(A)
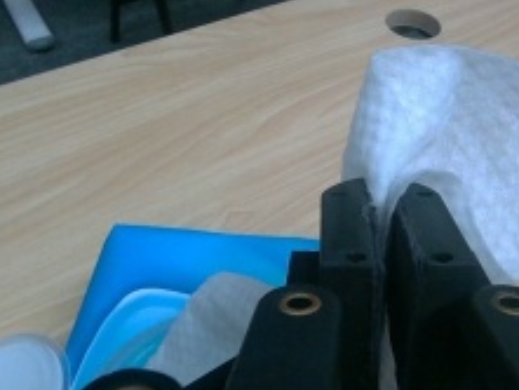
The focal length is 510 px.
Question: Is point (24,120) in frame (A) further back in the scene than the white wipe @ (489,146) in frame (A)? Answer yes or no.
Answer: yes

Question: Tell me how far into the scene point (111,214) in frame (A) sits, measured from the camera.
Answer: about 30.9 centimetres

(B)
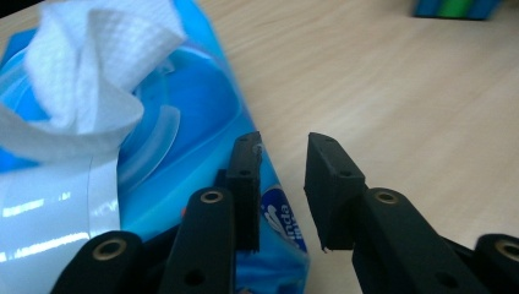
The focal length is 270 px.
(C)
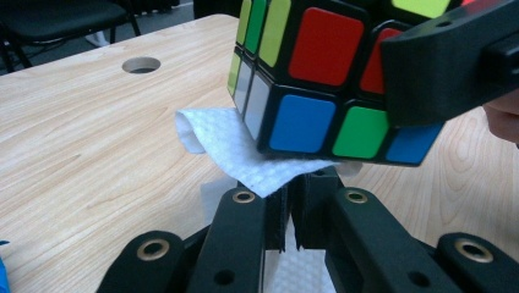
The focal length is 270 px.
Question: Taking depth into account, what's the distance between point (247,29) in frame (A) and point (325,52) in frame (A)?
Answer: about 7.0 centimetres

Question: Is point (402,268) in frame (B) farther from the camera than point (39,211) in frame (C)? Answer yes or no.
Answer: no

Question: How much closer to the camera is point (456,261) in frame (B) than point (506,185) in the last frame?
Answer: 20.3 centimetres

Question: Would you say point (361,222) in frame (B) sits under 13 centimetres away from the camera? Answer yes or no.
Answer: yes

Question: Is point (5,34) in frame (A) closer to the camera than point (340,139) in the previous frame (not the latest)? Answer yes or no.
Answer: no

